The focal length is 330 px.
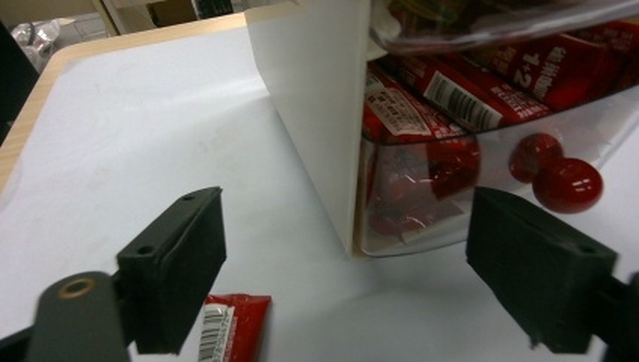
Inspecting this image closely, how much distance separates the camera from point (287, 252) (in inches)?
6.03

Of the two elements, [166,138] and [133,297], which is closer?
[133,297]

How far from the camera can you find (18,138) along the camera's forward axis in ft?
0.776

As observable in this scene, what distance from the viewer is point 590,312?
66mm

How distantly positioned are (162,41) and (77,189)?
0.207 m

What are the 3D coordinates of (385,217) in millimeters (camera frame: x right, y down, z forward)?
(22, 12, 111)

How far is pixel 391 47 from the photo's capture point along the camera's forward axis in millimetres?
62

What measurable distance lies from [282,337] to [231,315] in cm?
2.2

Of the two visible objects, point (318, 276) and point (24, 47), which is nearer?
point (318, 276)

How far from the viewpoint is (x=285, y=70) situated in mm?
127

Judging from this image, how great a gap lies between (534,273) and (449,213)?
5.2cm

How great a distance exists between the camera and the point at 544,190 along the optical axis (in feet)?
0.320

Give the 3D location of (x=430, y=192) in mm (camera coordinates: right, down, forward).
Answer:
(37, 4, 109)

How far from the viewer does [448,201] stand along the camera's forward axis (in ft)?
0.363

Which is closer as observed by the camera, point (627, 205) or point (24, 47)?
point (627, 205)

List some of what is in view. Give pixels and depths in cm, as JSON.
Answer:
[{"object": "red packet", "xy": [234, 326], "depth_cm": 12.1}, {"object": "round red knob", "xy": [567, 181], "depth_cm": 9.5}]

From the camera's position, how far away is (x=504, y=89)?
0.115 meters
